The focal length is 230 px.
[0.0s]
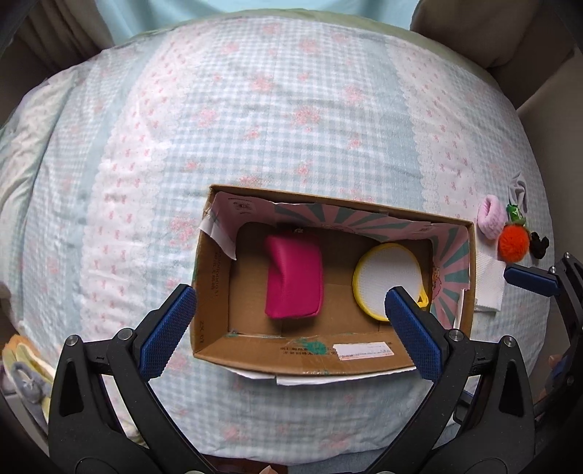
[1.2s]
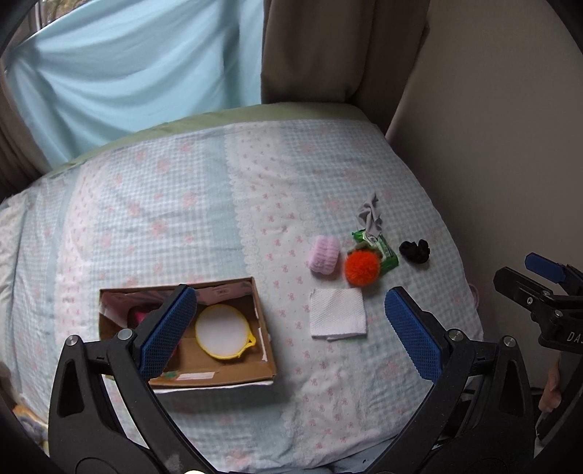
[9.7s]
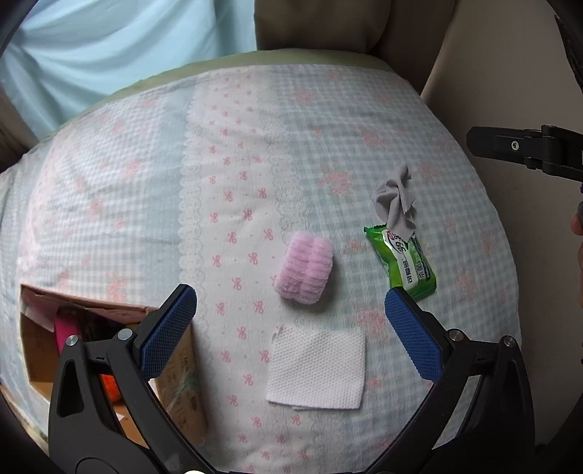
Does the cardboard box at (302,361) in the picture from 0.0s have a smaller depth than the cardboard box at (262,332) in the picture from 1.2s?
yep
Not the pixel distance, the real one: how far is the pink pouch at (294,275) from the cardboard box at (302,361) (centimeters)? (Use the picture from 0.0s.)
9.6 cm
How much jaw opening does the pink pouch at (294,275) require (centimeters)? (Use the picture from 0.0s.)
6.5 cm
